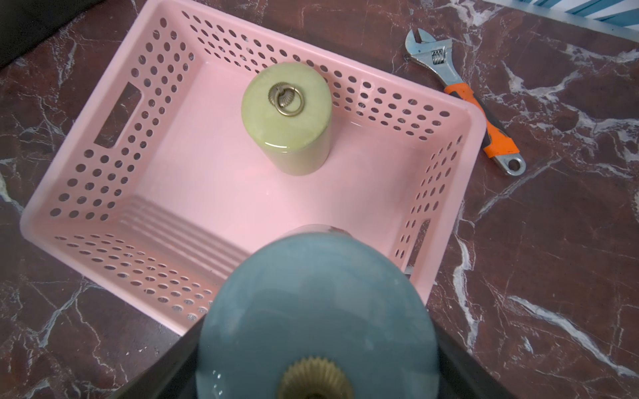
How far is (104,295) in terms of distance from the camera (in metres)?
0.269

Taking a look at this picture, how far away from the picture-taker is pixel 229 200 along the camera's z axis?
27.4cm

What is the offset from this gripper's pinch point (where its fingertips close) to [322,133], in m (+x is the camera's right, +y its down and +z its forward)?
(0.007, -0.100, 0.093)

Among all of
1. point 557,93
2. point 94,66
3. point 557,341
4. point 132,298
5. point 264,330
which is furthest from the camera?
point 94,66

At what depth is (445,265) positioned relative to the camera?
0.246 m

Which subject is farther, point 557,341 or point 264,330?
point 557,341

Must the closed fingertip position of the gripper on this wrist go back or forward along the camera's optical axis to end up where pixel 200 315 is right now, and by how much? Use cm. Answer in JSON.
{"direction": "forward", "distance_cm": 10.2}

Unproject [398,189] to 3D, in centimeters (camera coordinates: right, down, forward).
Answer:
(9.8, -0.7, 25.9)

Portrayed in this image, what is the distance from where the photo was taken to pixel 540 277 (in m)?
0.238

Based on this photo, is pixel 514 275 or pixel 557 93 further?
pixel 557 93

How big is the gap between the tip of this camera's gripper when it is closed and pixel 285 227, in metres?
0.172

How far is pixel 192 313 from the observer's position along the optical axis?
0.195m

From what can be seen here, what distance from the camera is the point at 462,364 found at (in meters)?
0.066

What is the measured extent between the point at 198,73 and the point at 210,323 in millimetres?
320

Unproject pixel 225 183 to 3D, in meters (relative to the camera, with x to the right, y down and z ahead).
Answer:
(-0.109, -0.015, 0.277)

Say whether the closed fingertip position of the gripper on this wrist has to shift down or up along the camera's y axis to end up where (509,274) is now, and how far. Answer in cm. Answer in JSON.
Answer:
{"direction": "down", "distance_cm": 2.7}

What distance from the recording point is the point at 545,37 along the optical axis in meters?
0.278

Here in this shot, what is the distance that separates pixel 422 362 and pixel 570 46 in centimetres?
41.1

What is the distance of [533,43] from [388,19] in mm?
181

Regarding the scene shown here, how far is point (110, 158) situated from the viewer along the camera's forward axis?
242mm

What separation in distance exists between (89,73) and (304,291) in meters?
0.448

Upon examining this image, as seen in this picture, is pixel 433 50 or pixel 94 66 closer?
pixel 433 50

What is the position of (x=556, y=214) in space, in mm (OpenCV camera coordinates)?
(267, 19, 246)

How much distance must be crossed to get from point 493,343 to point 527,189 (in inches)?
6.32

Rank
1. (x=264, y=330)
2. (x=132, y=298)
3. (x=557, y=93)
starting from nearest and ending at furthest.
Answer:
(x=264, y=330) → (x=132, y=298) → (x=557, y=93)

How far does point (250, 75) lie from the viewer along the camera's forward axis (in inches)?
11.35

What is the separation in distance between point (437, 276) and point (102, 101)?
0.379m
